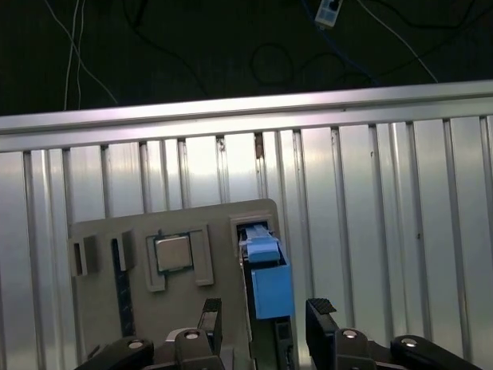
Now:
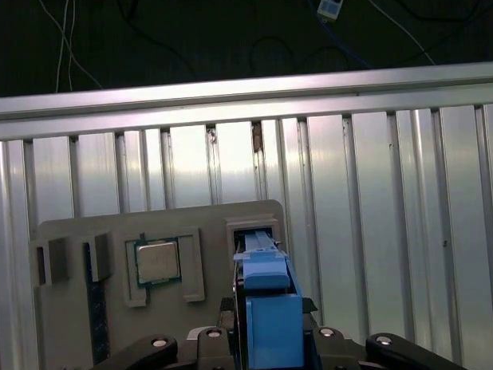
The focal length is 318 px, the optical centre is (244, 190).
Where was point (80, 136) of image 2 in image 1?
[110, 146]
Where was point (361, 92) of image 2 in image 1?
[347, 107]
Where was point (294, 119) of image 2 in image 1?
[290, 131]
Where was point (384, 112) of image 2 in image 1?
[366, 125]
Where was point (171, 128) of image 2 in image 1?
[187, 139]
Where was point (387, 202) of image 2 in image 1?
[369, 201]
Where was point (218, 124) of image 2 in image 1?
[226, 135]
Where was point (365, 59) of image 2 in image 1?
[361, 65]
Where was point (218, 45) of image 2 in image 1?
[220, 52]
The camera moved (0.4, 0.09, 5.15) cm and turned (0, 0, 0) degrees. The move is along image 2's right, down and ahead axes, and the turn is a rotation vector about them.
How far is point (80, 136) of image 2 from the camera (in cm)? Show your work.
Same point in image 1: (110, 146)
Lens distortion: small
Corrected for the turn = (110, 146) rotated by (0, 0, 0) degrees = (110, 146)
Disparity in x = 110 - 80 = 30 px
Pixels from centre = 110 - 244 = -134 px
Depth = (focal length * move right - pixels from centre * move ahead) / disparity = (318 * 0.4 - (-134) * 5.15) / 30 = (127.2 - (-690.1)) / 30 = 817.3 / 30 = 27.2 cm
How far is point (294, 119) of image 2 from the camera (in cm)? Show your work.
Same point in image 1: (290, 131)
Lens distortion: small
Corrected for the turn = (290, 131) rotated by (0, 0, 0) degrees = (290, 131)
Disparity in y = 131 - 119 = 12 px
Pixels from centre = 131 - 190 = -59 px
Depth = (focal length * move down - pixels from centre * move ahead) / disparity = (318 * 0.09 - (-59) * 5.15) / 12 = (28.62 - (-303.85)) / 12 = 332.47 / 12 = 27.7 cm
